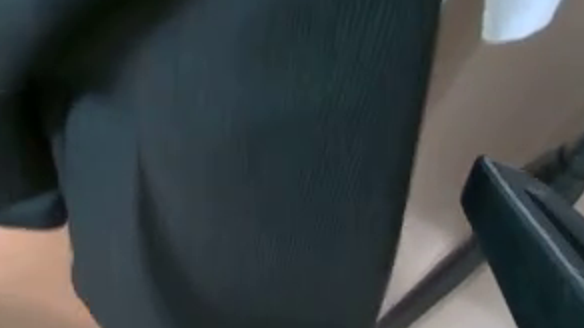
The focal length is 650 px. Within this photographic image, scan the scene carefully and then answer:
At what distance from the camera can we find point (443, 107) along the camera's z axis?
0.83 m

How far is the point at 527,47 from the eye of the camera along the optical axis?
74.2 centimetres

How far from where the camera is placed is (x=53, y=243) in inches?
45.69

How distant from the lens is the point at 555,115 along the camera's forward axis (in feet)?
2.55

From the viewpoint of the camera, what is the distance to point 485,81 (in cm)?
78.9

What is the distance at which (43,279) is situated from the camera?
1.11 metres
